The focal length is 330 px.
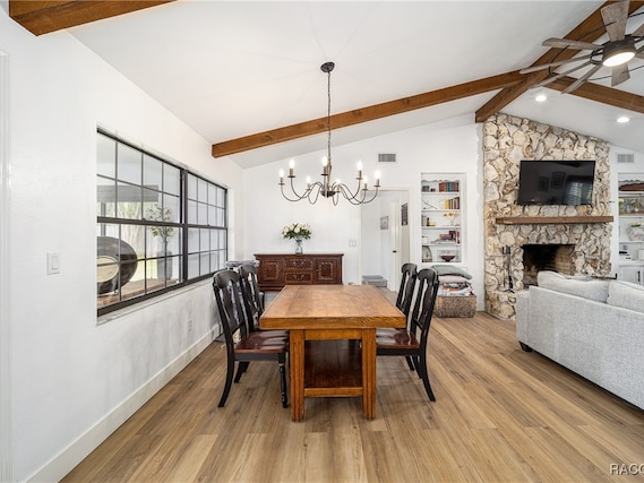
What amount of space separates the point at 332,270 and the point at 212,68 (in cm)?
331

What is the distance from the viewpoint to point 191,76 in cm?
254

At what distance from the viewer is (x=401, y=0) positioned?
87.1 inches

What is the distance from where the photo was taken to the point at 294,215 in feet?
18.7

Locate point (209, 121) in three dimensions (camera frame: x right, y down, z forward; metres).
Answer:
(-1.13, -1.21, 3.41)

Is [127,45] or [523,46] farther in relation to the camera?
[523,46]

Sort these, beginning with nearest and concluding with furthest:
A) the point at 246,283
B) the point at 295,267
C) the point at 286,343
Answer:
the point at 286,343, the point at 246,283, the point at 295,267

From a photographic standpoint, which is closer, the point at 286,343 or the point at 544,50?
the point at 286,343

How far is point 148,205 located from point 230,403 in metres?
1.74

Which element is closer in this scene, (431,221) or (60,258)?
(60,258)

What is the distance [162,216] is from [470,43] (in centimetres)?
324

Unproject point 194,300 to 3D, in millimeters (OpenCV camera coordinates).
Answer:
(-1350, 625, 3591)

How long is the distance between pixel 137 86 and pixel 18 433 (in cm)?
224

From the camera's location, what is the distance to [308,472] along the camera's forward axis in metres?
1.77

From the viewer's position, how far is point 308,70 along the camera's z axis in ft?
9.46

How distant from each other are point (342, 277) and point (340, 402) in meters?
2.96

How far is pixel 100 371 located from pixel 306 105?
9.90 ft

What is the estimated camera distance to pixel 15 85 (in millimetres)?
1547

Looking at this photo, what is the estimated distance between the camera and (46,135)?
1726 mm

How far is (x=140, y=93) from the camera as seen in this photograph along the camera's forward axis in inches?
101

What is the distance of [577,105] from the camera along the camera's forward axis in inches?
183

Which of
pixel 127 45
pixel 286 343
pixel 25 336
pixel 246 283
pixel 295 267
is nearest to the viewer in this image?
pixel 25 336

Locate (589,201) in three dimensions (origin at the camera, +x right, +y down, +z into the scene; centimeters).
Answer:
(441, -65, 540)
